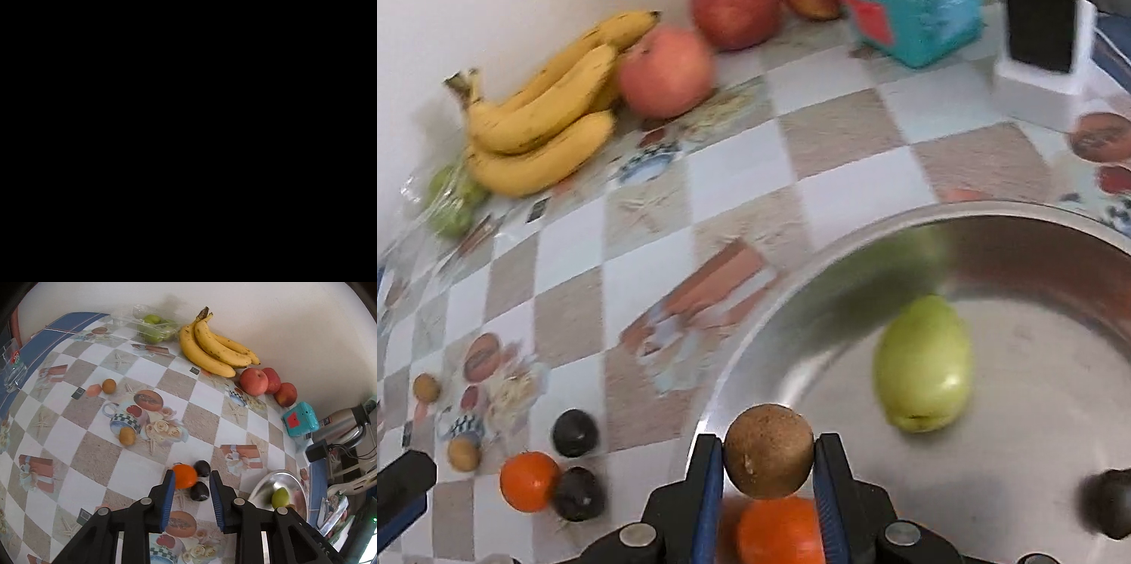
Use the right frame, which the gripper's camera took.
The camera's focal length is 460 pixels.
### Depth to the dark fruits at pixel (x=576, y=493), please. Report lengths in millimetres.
about 206 mm

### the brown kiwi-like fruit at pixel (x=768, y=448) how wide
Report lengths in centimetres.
about 2.2 cm

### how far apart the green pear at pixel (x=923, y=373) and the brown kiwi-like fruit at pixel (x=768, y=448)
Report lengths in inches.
about 2.7 in

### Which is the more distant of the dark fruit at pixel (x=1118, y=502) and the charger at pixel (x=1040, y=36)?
the charger

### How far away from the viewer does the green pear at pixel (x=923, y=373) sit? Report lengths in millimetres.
about 151 mm

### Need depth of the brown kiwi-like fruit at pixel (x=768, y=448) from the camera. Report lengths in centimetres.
about 11.0 cm

